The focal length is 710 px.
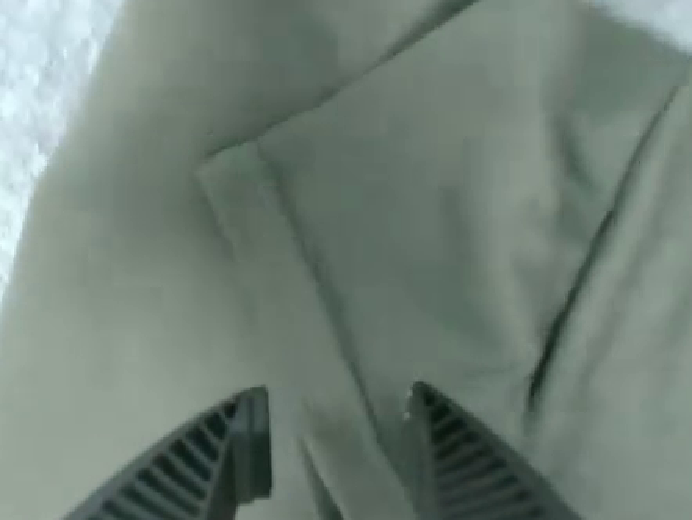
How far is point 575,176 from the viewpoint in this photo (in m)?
0.176

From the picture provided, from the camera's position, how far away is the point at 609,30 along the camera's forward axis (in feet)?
0.573

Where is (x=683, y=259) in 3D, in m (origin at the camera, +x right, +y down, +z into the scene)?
(0.079, 0.000, 0.171)

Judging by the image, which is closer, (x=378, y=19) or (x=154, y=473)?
(x=154, y=473)

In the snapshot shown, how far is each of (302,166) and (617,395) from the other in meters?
0.097

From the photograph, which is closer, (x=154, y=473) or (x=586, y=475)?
(x=154, y=473)

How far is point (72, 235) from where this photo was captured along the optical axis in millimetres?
203

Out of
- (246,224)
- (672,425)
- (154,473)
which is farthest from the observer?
(246,224)

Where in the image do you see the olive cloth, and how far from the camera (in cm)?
(470,193), 18.0 cm

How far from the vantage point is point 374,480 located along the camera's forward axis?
0.182m

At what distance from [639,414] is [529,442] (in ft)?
0.086

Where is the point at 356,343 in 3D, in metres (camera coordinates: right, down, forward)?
(0.003, 0.022, 0.185)

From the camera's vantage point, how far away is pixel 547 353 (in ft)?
0.582

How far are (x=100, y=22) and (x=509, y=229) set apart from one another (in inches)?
5.03

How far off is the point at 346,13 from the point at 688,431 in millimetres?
133

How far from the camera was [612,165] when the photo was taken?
17.4cm

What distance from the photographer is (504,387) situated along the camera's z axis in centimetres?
17.7

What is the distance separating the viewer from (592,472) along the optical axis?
0.569 feet
